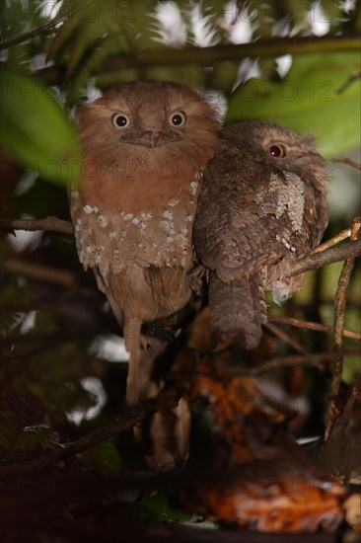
length (the brown frogmouth bird @ (144, 223)) (centimetres)	22.0
depth to the brown frogmouth bird @ (144, 223) (centimetres)	56.7
